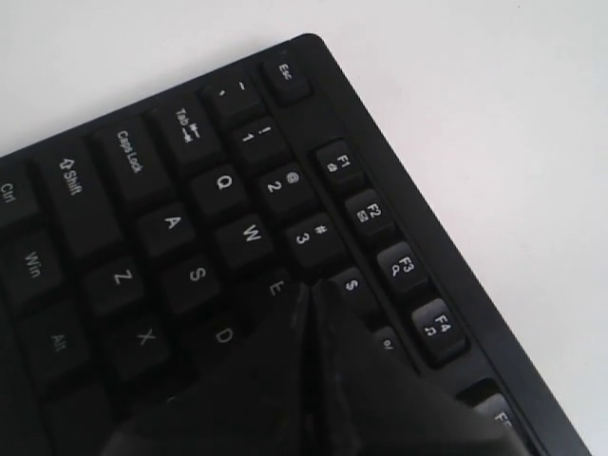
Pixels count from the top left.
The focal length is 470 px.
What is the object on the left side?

It is a black computer keyboard.

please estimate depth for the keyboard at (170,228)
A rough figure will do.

14 cm

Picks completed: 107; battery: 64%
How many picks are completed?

107 picks have been completed.

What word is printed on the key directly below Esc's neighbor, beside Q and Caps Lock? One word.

Tab

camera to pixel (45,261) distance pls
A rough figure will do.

14 cm

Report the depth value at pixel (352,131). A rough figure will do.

16 cm

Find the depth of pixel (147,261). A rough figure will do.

14 cm

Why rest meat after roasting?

Resting lets the juices settle so the meat stays moist when cut.

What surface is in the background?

A plain white surface

